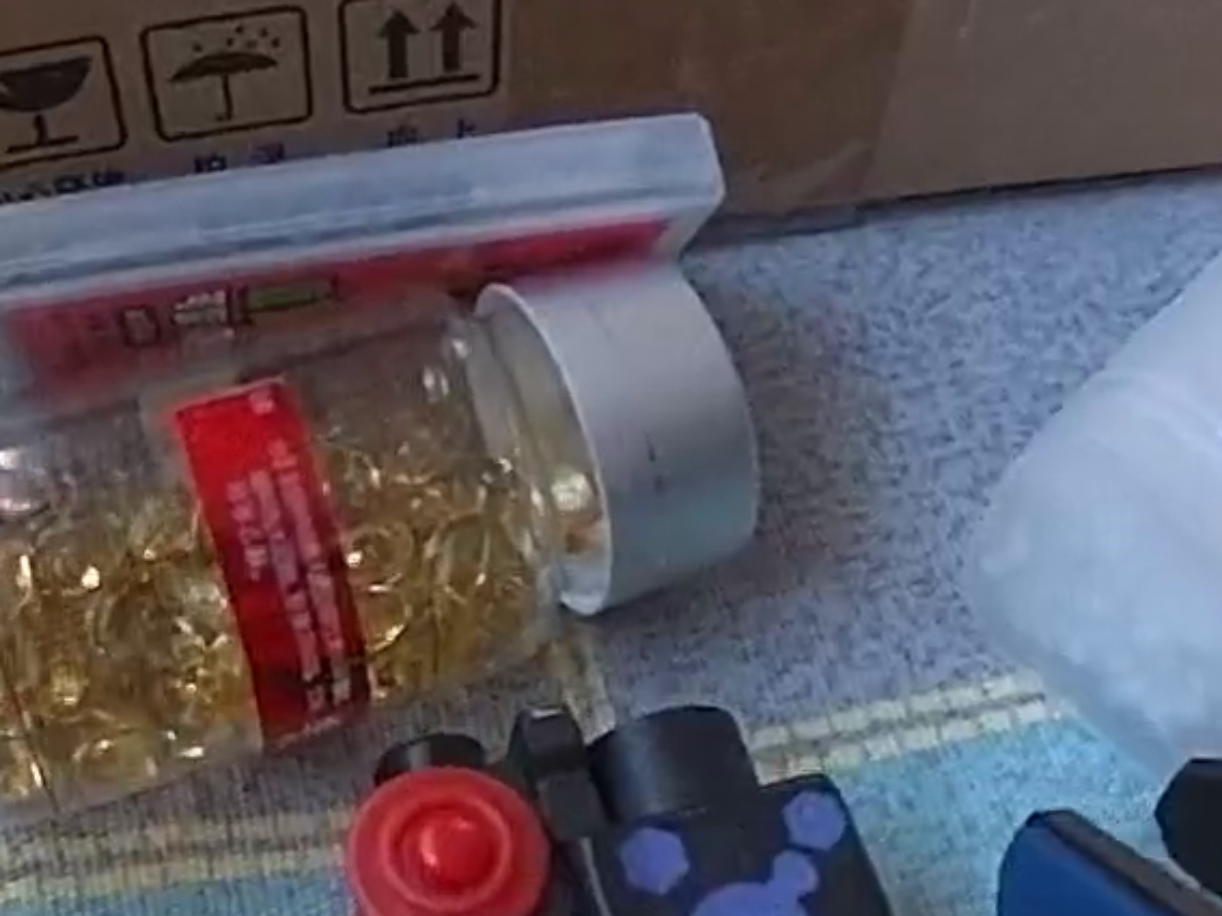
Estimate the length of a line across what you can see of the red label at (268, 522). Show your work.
Real size: about 3.7 cm
Edges: (229, 388), (329, 727)
Size in the image = sqrt((329 - 229)^2 + (727 - 388)^2) = 353 px
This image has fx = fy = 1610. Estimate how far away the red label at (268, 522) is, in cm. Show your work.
Depth = focal length * real size / size in the image = 1610 * 3.7 / 353 = 16.9 cm
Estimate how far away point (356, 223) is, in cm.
17.1
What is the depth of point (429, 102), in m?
0.202
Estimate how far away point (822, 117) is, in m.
0.217
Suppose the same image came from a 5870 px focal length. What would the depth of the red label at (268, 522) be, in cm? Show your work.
Depth = focal length * real size / size in the image = 5870 * 3.7 / 353 = 61.5 cm
